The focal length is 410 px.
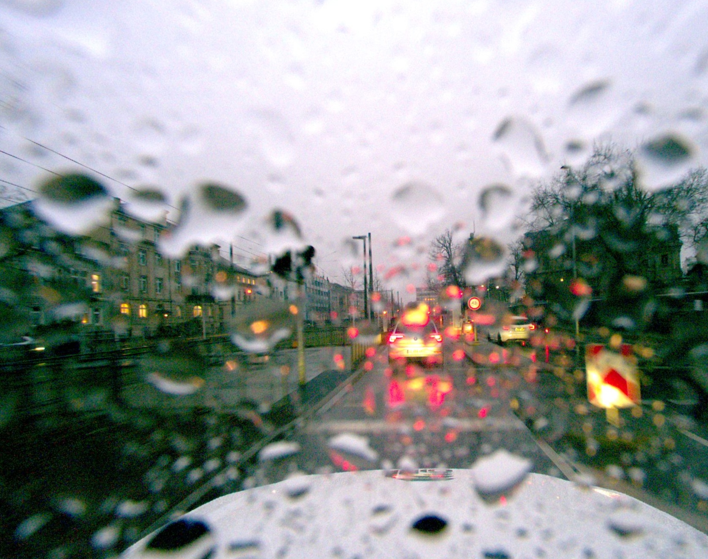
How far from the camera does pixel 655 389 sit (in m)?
4.42

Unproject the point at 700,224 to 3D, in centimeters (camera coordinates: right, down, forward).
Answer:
(403, -65, 429)

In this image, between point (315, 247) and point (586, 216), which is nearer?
point (586, 216)

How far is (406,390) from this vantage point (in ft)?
37.2

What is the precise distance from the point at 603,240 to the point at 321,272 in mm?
34828

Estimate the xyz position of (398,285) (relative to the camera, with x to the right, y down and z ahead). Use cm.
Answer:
(134, 17, 1178)

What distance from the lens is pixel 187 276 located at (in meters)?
72.7

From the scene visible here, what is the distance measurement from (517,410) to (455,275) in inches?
555

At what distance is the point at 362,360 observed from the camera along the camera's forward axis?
13.7m

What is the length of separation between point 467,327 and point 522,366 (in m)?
13.8

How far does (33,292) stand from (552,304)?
173 feet

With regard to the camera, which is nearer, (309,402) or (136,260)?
(309,402)

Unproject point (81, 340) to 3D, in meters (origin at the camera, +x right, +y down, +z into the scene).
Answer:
(-11.87, 2.75, 20.16)

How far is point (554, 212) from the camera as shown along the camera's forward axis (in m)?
5.10

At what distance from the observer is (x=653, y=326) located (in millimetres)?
4544

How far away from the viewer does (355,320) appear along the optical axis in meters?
24.8

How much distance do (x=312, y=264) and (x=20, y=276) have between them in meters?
46.5

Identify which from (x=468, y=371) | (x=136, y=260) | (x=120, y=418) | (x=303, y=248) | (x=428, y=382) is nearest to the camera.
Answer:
(x=120, y=418)

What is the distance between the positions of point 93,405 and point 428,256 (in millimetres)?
14378

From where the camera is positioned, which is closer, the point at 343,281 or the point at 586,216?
the point at 586,216

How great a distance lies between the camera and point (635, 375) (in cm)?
460

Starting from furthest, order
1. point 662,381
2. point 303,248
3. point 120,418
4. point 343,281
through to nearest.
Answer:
point 343,281 → point 303,248 → point 120,418 → point 662,381

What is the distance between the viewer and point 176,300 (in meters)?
69.7
